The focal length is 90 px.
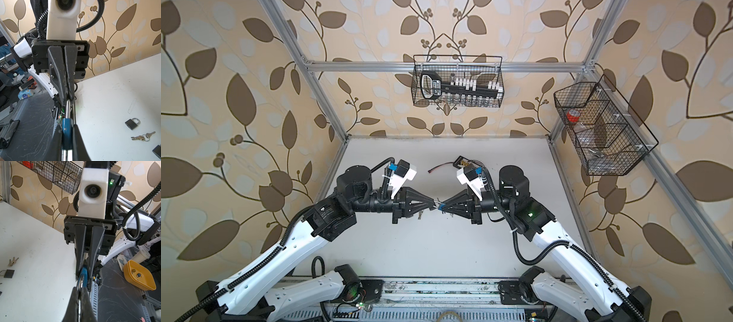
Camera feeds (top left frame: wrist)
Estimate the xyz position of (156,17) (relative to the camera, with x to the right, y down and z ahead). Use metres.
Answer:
(0.482, -0.383, 0.651)

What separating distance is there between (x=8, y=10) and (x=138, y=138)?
3.005 ft

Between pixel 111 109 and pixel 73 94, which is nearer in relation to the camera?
pixel 73 94

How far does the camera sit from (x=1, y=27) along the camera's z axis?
52.5 centimetres

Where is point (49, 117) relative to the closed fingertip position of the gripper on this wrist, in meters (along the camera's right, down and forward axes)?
(-0.190, 0.177, 0.470)

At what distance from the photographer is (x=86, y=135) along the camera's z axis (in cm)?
43.0

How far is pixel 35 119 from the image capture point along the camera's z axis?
59.0 centimetres

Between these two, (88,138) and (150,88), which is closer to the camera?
(88,138)

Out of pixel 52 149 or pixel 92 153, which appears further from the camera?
pixel 92 153

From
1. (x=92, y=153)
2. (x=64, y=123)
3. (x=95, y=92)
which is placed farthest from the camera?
(x=95, y=92)

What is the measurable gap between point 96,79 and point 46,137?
483 mm

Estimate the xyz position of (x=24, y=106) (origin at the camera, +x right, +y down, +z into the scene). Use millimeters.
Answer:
(-499, 217, 738)

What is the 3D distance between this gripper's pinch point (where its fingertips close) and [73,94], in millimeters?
37

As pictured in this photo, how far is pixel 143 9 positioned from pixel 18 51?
76.2 centimetres

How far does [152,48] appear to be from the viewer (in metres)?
0.760

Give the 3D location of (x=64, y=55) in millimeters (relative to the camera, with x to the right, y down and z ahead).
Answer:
(-26, -39, 142)

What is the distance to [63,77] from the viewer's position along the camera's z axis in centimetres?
11.5

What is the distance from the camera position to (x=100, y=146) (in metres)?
0.384

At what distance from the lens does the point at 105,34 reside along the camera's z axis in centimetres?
66.0

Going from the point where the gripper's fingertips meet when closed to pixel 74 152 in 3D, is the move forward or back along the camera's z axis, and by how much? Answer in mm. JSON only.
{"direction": "back", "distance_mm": 32}

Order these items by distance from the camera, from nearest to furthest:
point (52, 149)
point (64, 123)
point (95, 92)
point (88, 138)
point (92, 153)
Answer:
1. point (52, 149)
2. point (64, 123)
3. point (92, 153)
4. point (88, 138)
5. point (95, 92)

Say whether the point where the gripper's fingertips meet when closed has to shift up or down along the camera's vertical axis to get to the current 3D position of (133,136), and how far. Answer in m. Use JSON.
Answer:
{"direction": "down", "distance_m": 0.152}

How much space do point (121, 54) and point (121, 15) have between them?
251 millimetres

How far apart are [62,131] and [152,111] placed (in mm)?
478

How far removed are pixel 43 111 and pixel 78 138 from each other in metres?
0.626

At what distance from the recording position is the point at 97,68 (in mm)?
796

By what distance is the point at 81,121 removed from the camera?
490 mm
